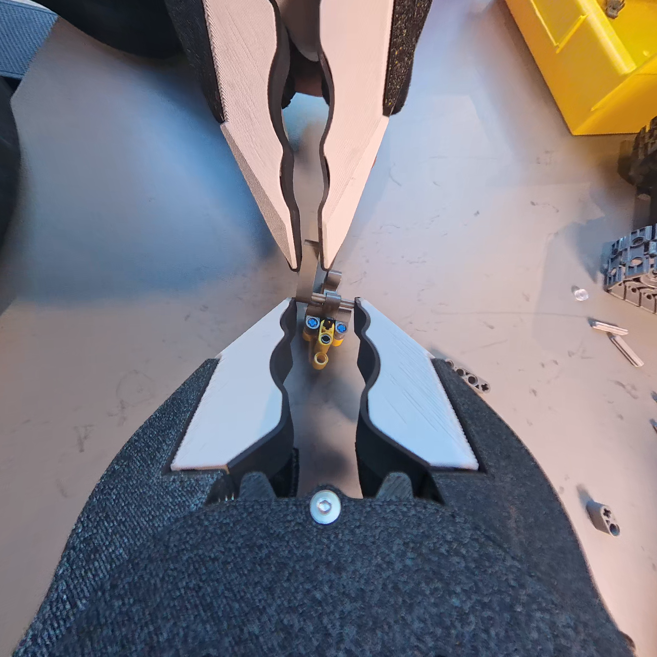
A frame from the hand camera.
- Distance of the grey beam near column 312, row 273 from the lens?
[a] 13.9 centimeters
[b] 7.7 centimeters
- [a] 13.9 centimeters
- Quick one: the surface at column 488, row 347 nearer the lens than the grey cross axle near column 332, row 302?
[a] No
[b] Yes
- [a] No
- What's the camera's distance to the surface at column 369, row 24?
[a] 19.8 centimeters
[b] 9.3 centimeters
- [b] 9.3 centimeters
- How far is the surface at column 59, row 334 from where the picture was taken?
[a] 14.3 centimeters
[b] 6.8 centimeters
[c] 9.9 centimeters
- [a] 14.3 centimeters
